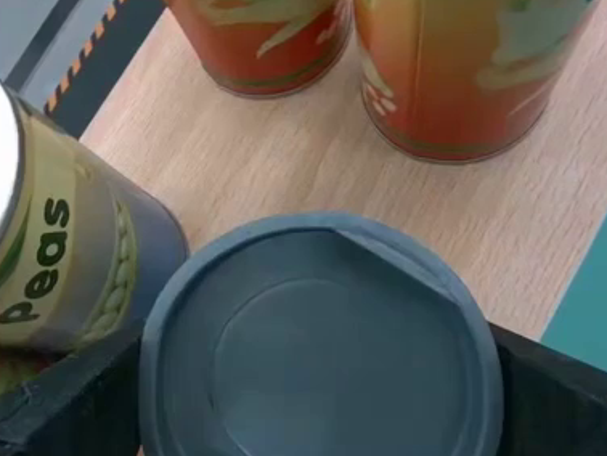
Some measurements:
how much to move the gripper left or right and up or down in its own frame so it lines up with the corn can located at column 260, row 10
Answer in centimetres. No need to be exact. 1 to the left, then 7 up
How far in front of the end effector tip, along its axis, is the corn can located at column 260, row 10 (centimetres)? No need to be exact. 8
